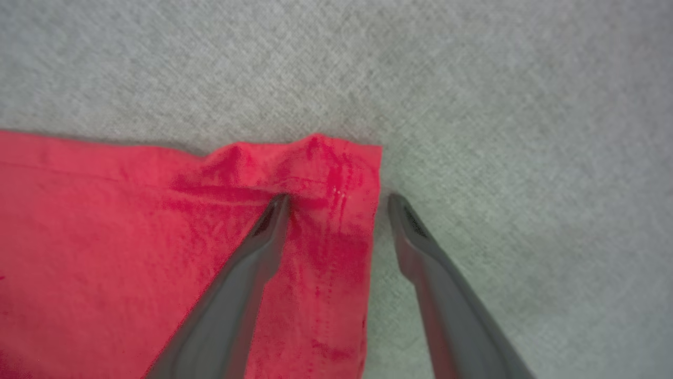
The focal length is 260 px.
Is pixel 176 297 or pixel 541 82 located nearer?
pixel 541 82

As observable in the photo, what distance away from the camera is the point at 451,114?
3.15 inches

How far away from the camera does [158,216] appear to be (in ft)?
0.290

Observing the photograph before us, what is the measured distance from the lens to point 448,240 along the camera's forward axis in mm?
94

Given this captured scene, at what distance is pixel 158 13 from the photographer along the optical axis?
0.212 ft

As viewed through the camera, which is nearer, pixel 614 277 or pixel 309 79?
pixel 309 79

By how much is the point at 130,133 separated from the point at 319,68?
0.058 metres

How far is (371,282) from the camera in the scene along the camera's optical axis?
0.101m

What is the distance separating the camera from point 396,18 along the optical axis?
0.071 m

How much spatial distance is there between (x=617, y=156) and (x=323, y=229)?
0.115 metres

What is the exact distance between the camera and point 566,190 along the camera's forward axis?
9.3 centimetres

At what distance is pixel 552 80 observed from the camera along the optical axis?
3.18 inches

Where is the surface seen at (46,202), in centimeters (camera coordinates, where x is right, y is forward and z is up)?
(-11.4, 9.6, -0.7)

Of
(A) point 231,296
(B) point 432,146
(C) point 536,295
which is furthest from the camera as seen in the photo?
(C) point 536,295

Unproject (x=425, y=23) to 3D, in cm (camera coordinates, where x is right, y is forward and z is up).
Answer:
(2.6, 7.2, 4.6)

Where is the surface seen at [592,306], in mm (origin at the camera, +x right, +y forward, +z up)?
(124, 115, -58)

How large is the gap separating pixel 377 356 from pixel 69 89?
0.471ft

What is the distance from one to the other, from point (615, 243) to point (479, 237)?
6.9cm

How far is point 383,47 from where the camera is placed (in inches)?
2.85

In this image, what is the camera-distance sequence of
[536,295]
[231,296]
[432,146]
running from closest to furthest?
[231,296], [432,146], [536,295]

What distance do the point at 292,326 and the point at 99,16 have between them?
0.390 feet

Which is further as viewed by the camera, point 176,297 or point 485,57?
point 176,297

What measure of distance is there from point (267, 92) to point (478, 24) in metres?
0.065
